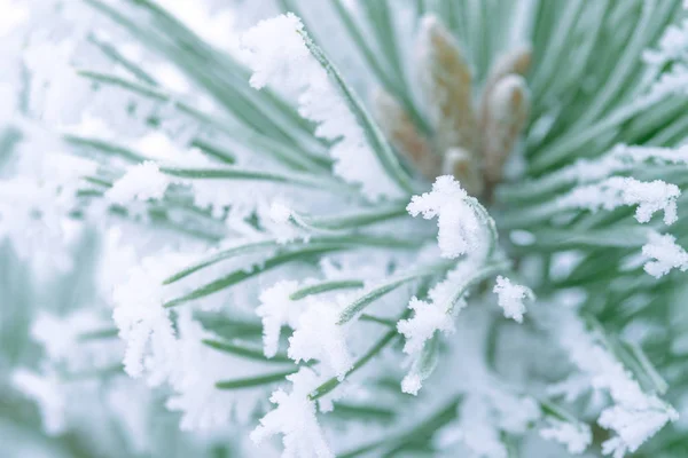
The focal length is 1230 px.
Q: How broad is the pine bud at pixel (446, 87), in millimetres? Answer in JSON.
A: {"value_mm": 6}
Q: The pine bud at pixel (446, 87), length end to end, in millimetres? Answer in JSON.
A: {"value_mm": 18}
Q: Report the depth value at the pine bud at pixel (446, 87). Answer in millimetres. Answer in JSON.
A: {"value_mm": 157}
